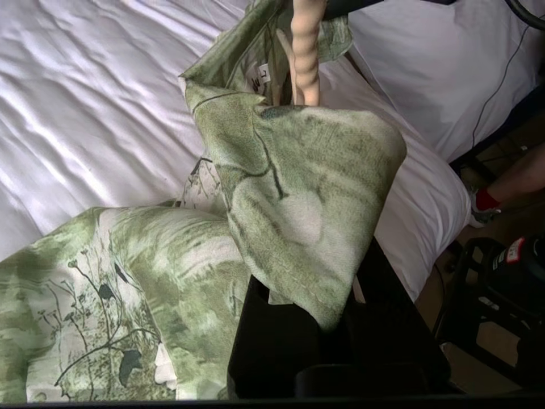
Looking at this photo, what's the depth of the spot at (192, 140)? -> Around 46.6 cm.
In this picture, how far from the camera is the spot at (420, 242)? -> Around 56.1 cm.
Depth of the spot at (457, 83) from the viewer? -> Around 108.1 cm.
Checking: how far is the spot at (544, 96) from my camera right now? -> Around 112.4 cm.
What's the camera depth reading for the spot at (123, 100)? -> Around 47.1 cm.
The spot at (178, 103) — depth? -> Around 48.8 cm.
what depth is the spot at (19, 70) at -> Around 43.3 cm.
